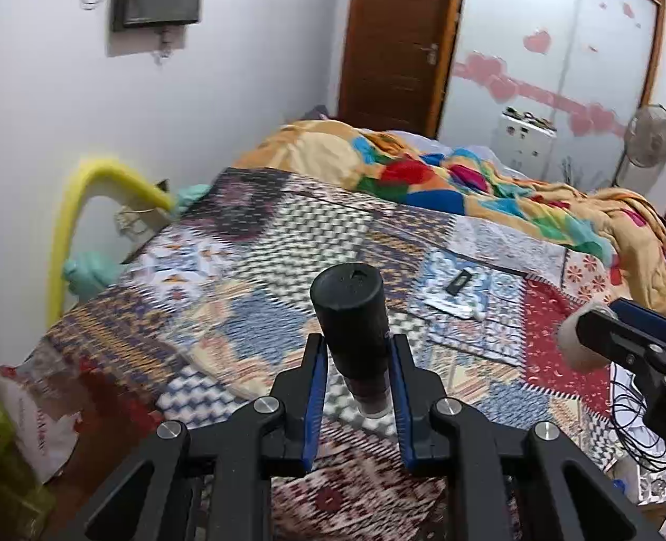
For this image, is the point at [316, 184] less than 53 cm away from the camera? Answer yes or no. No.
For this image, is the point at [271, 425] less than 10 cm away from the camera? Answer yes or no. Yes.
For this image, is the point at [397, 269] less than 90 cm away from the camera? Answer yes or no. Yes.
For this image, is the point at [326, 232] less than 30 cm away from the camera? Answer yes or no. No.
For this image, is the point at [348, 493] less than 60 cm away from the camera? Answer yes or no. Yes.
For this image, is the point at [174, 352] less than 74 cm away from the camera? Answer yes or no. Yes.
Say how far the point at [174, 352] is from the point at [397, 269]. Approximately 39.8 cm.
